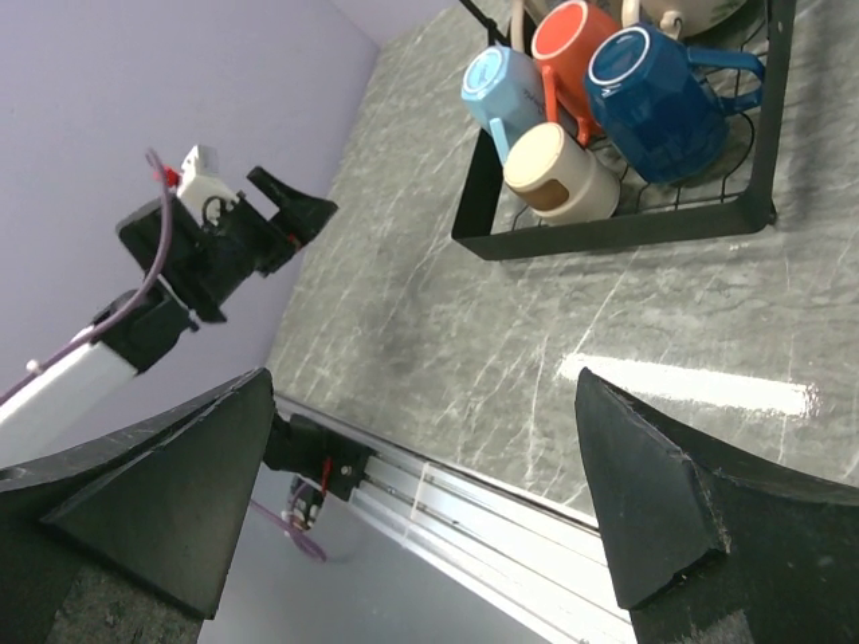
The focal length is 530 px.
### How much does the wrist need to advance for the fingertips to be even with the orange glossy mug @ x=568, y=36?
38.4 cm

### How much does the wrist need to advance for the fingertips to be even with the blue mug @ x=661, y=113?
27.9 cm

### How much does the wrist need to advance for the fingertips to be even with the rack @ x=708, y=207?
21.3 cm

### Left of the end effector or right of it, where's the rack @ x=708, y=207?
Right

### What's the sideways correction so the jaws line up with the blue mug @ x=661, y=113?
16.4 cm to the right

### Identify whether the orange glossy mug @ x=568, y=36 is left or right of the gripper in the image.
Right

